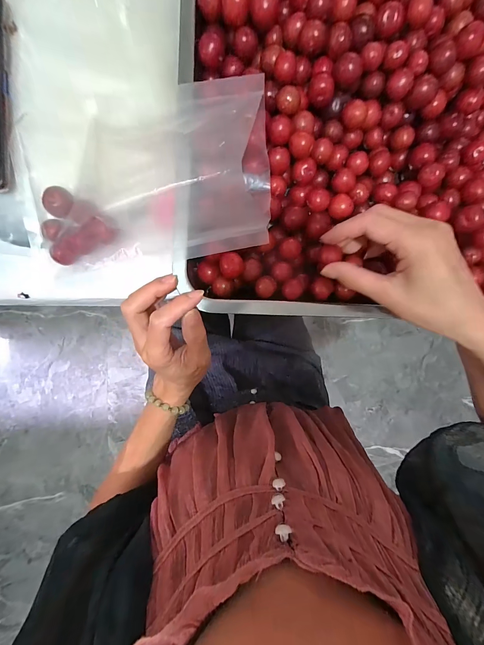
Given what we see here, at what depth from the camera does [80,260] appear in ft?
0.870

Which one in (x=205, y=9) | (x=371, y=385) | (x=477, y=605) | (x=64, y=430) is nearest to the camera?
(x=477, y=605)

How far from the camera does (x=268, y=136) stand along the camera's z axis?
264 millimetres

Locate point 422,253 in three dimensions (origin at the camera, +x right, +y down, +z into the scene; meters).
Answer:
(0.131, -0.050, 0.202)

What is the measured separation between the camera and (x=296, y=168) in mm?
277

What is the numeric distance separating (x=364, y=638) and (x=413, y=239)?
9.22 inches

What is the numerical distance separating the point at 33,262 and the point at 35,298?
36 millimetres

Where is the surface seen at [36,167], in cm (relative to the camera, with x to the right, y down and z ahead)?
(-18.9, -14.2, 25.6)

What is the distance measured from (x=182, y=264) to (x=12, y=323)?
3.570 ft

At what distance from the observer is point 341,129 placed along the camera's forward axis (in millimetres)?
271

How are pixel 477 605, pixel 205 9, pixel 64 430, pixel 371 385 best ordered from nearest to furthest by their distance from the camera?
pixel 477 605 < pixel 205 9 < pixel 64 430 < pixel 371 385

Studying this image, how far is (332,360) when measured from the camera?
3.901 ft

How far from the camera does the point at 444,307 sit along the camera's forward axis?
213mm

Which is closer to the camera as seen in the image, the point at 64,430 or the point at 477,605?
the point at 477,605

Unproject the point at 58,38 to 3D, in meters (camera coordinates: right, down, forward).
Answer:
(-0.166, -0.258, 0.253)

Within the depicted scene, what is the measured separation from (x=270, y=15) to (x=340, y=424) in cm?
43.9

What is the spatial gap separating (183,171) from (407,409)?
1365mm

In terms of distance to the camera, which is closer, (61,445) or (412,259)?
(412,259)

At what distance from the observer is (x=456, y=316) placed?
0.706 ft

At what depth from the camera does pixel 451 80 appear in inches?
10.69

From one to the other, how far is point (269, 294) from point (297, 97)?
178 millimetres

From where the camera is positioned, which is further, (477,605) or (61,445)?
(61,445)

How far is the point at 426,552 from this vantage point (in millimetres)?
192
